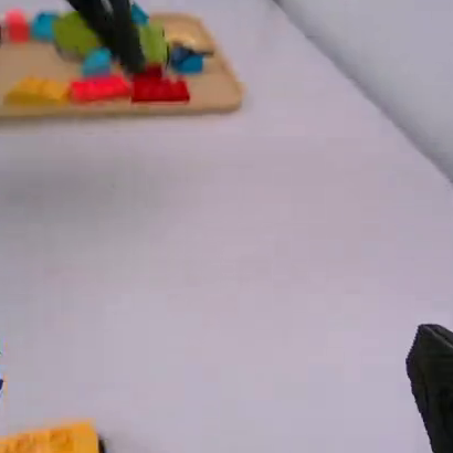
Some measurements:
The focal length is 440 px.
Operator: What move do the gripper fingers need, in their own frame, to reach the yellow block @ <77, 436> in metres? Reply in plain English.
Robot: 0.062 m to the left, 0.126 m down and 0.066 m forward from the fingertips.
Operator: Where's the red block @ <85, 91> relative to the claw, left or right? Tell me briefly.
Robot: Looks like left.
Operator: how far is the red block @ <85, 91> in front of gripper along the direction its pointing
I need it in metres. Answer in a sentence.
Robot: That'd be 0.405 m.
